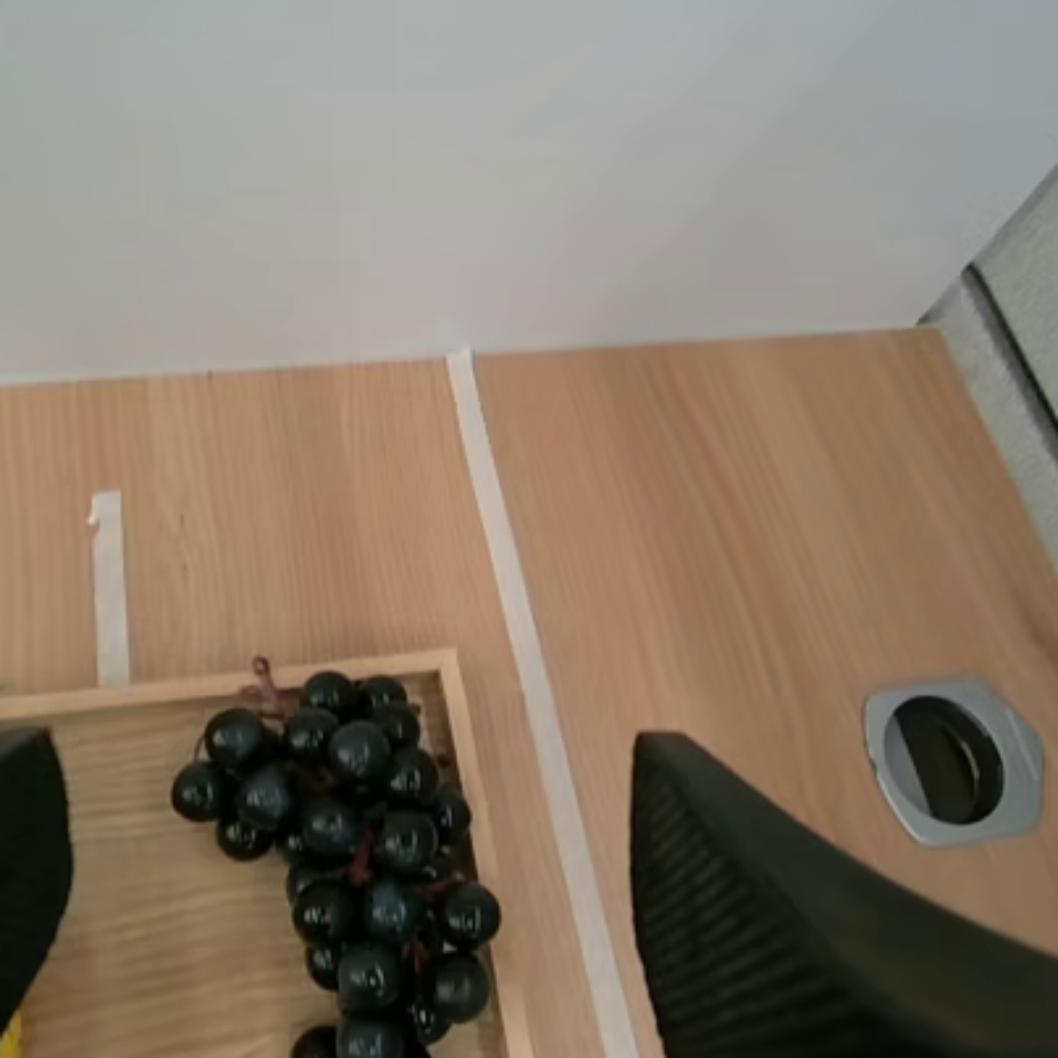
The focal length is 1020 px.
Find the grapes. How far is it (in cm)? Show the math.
Location: (339, 865)
Edges: (258, 663), (430, 1049)
Size in pixels = sqrt((430 - 258)^2 + (1049 - 663)^2) = 423 px
Real size: about 14.2 cm
Depth = focal length * real size / size in pixels = 1020 * 14.2 / 423 = 34.2 cm
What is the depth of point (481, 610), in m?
0.430
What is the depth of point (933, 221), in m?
0.468
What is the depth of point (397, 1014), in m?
0.313
